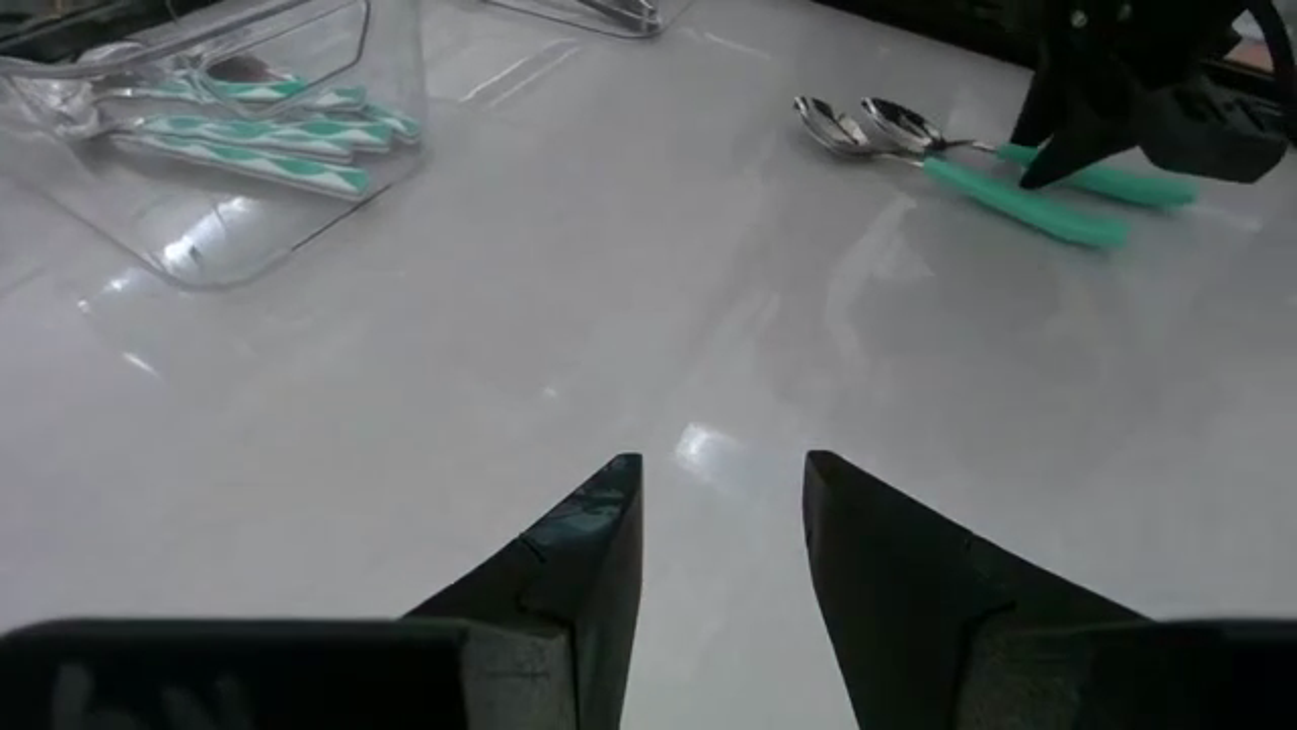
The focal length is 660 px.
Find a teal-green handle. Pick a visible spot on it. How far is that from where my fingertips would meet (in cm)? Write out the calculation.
Where the fingertips would meet: pixel (715, 485), depth: about 11.0 cm
Teal-green handle: pixel (1091, 232), depth: about 35.0 cm
Forward = object depth - fingertip depth = 35.0 - 11.0 = 24.0 cm
Right of the fingertips: about 22.5 cm
Down from the fingertips: about -9.3 cm
Distance = sqrt(forward^2 + right^2 + down^2) = sqrt(24.0^2 + 22.5^2 + (-9.3)^2) = 34.2 cm
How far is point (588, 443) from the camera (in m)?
0.259
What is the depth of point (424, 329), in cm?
28.7
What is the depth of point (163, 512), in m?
0.226
